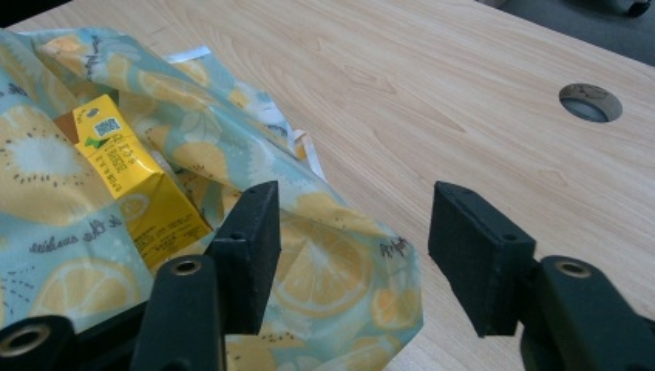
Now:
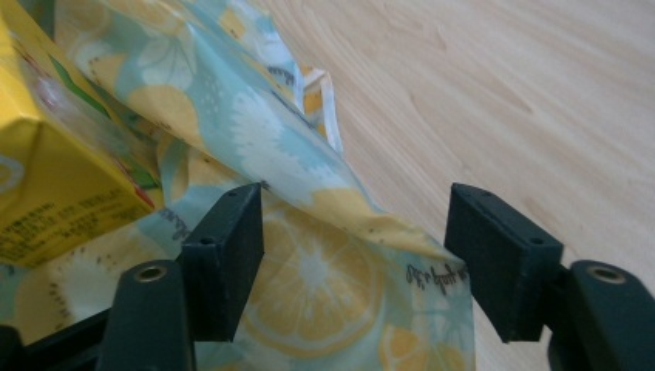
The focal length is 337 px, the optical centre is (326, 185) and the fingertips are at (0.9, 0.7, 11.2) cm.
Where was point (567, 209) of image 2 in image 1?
[498, 197]
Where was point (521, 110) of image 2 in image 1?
[457, 131]
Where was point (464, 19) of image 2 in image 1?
[406, 69]
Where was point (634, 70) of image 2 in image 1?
[534, 92]
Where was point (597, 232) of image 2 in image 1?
[520, 210]
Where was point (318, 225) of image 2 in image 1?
[311, 225]
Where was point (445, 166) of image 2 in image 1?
[406, 178]
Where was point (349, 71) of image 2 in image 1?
[326, 119]
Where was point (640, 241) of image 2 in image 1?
[551, 213]
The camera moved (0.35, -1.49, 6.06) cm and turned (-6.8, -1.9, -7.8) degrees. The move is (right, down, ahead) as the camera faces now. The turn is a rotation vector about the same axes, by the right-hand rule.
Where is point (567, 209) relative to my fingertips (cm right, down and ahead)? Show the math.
In image 1: (498, 197)
Lens distortion: small
Corrected for the turn = (498, 197) rotated by (6.8, 1.9, 7.8) degrees = (512, 181)
Parallax in x = 512 - 567 = -55 px
Pixels from centre = 512 - 326 = 186 px
Depth = (focal length * move right - pixels from centre * move ahead) / parallax = (337 * 0.35 - 186 * 6.06) / (-55) = (117.95 - 1127.16) / (-55) = -1009.21 / (-55) = 18.3 cm
Right of the camera = (x - centre x) * depth / focal length = (567 - 326) * 18.3 / 337 = 13.1 cm
Down from the camera = (y - centre y) * depth / focal length = (209 - 185) * 18.3 / 337 = 1.3 cm
Offset = (right, down, depth) - fingertips = (13.1, 1.3, 18.3) - (0.9, 0.7, 11.2) = (12.2, 0.6, 7.1) cm
Would the fingertips close on that exact spot? no
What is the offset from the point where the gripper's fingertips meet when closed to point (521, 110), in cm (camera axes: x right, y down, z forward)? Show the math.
In image 1: (457, 131)
Lens distortion: small
Corrected for the turn = (457, 131) rotated by (6.8, 1.9, 7.8) degrees = (482, 108)
Parallax in x = 482 - 521 = -39 px
Pixels from centre = 482 - 326 = 156 px
Depth = (focal length * move right - pixels from centre * move ahead) / parallax = (337 * 0.35 - 156 * 6.06) / (-39) = (117.95 - 945.36) / (-39) = -827.41 / (-39) = 21.2 cm
Right of the camera = (x - centre x) * depth / focal length = (521 - 326) * 21.2 / 337 = 12.3 cm
Down from the camera = (y - centre y) * depth / focal length = (110 - 185) * 21.2 / 337 = -4.7 cm
Offset = (right, down, depth) - fingertips = (12.3, -4.7, 21.2) - (0.9, 0.7, 11.2) = (11.4, -5.4, 10.0) cm
Would the fingertips close on that exact spot? no
